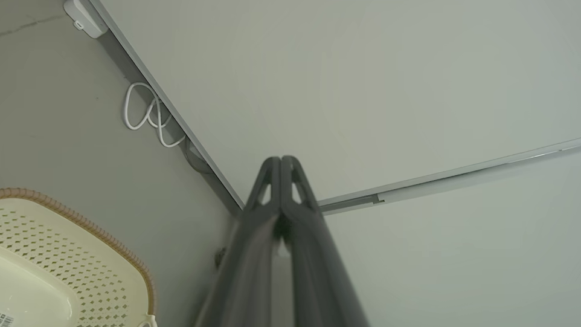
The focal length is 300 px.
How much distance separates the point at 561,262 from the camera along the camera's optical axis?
3.086 ft

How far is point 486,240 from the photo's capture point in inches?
36.12

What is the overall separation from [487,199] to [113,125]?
0.978 meters

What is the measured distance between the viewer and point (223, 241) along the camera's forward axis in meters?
0.897

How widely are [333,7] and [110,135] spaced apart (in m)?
0.544

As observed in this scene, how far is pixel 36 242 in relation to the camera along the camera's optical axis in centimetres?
38.0

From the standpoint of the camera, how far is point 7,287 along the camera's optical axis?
0.393m

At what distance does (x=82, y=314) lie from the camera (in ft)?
1.514

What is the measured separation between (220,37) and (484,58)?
0.561 m

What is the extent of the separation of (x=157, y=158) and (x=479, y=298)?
1.209 metres

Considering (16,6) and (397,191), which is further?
(397,191)

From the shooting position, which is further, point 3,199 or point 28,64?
point 28,64

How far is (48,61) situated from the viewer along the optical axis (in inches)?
21.23

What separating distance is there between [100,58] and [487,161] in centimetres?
98.2

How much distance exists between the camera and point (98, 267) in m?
0.429

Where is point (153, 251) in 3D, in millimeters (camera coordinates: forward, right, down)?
(657, -302, 194)

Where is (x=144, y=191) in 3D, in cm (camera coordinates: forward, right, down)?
(67.8, -33.4, 6.4)

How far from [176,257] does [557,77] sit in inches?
37.42

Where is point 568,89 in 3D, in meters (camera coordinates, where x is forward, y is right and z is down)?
(0.620, 0.617, -0.164)

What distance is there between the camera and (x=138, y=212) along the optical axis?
0.648 metres

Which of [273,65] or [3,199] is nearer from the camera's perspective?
[3,199]

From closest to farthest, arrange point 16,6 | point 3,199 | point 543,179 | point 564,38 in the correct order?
point 3,199 < point 16,6 < point 564,38 < point 543,179

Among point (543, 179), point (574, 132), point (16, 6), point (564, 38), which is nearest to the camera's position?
point (16, 6)
